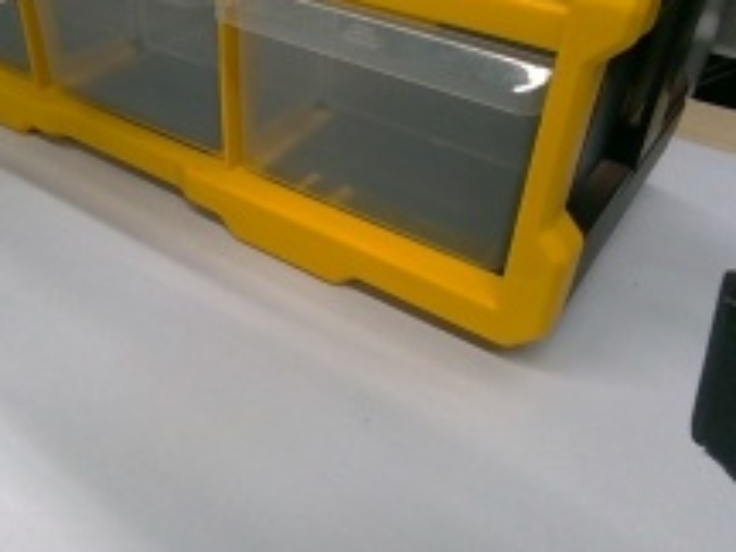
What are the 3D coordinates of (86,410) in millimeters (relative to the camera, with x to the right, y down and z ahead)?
(-90, 44, 231)

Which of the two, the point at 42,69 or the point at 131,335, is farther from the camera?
the point at 42,69

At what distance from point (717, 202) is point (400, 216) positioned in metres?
0.156

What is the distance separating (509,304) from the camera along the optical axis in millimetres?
247

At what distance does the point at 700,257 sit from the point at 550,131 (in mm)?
134

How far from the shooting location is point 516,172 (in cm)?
23.3

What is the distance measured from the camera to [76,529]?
0.200m

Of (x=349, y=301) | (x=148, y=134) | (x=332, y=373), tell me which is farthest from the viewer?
(x=148, y=134)

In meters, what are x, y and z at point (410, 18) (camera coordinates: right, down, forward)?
(0.012, -0.075, 0.216)

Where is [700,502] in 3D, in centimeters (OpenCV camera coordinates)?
(9.1, 6.3, 22.7)

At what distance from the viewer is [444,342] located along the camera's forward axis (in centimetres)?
26.6

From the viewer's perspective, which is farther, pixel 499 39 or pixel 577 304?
pixel 577 304

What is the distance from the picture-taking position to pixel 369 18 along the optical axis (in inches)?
8.60

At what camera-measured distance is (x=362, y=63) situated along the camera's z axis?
226 millimetres

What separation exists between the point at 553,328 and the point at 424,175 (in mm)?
74

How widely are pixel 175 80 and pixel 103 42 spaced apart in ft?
0.140

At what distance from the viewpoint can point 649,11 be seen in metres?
0.181

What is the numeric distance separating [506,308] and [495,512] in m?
0.064

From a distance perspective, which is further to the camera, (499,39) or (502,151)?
(502,151)

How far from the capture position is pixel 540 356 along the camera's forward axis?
10.45 inches

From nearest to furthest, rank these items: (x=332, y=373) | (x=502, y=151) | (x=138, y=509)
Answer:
(x=138, y=509) → (x=502, y=151) → (x=332, y=373)

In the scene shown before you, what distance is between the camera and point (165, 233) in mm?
300

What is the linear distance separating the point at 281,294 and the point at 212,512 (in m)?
0.092
